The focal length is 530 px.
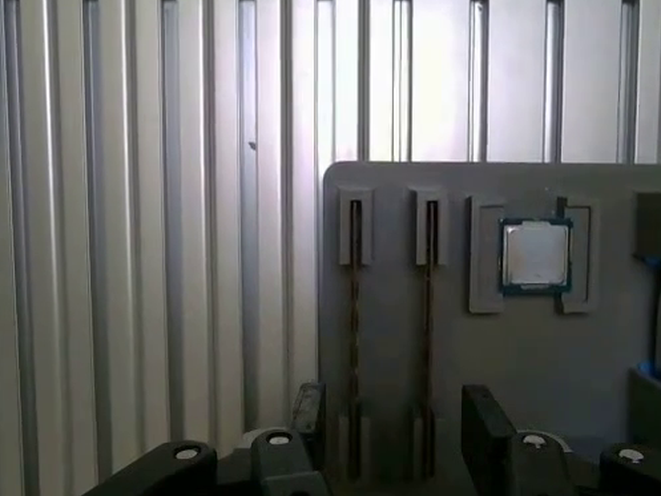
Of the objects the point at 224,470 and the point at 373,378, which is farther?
the point at 373,378

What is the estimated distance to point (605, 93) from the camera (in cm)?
26.2

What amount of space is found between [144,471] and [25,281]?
22.7 centimetres

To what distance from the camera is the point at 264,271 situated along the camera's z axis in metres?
0.278

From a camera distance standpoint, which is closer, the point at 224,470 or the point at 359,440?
the point at 224,470

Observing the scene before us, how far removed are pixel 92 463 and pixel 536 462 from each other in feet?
0.874

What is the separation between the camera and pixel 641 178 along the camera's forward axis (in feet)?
0.847

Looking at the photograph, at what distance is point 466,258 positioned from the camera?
26.3 centimetres

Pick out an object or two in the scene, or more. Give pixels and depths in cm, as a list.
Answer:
- CPU chip (536, 254): 25.2 cm
- ram (353, 337): 26.9 cm
- grey tray (383, 184): 26.4 cm

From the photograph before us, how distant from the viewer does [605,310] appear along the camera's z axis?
265 millimetres

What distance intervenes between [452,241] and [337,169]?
69mm

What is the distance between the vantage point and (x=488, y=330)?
0.268 m

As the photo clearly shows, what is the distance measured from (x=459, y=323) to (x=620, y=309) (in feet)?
0.277

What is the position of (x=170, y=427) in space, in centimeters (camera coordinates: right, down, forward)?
(-8.6, 9.6, 28.8)

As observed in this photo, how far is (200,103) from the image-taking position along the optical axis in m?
0.272

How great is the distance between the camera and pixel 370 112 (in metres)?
0.269

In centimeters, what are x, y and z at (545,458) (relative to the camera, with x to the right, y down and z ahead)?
(4.1, 4.0, 9.9)

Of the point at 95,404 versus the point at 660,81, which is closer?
the point at 660,81
